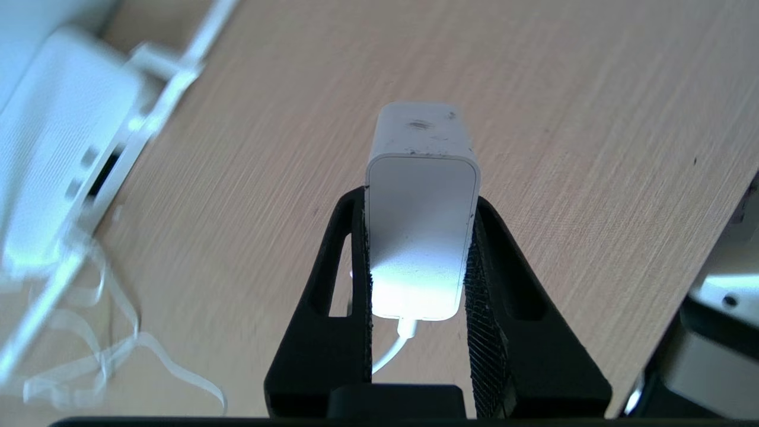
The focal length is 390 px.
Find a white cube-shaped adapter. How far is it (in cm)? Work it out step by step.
Position in the image: (423, 169)
Edge pixels: (365, 208), (474, 214)
Size in pixels = √((474 − 365)² + (214 − 208)²) = 109 px
Physical size ≈ 2.9 cm
Depth = focal length × physical size ÷ size in pixels = 390 × 2.9 ÷ 109 = 10.4 cm
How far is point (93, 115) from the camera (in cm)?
33.8
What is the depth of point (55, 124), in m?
0.343
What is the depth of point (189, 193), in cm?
34.4
